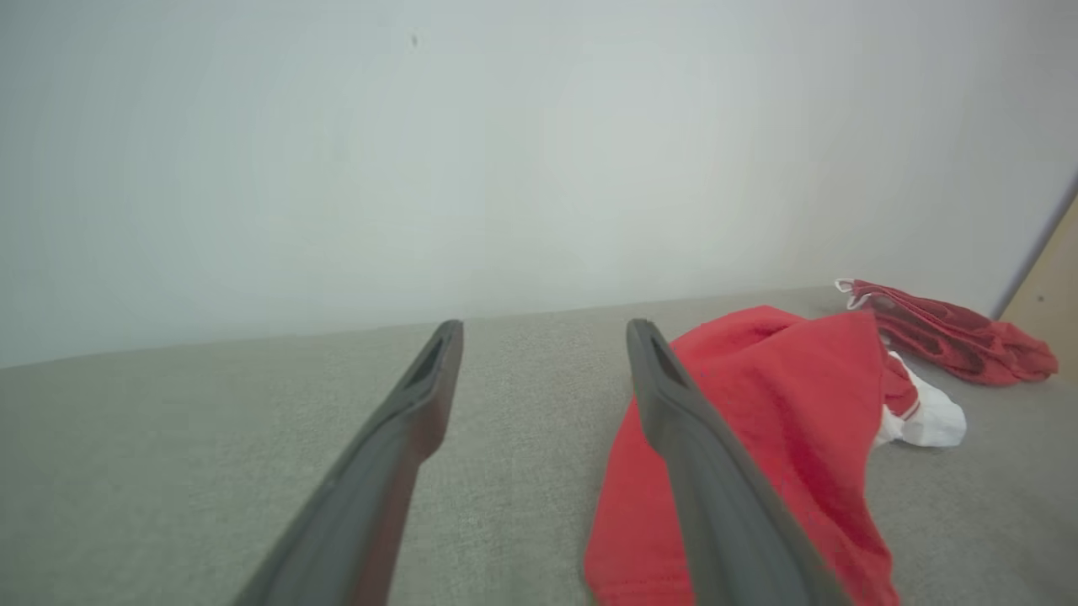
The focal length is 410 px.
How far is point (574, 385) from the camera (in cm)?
30.4
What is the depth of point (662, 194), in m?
0.565
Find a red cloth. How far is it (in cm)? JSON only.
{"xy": [982, 350], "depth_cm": 34.2}
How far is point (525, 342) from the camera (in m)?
0.357
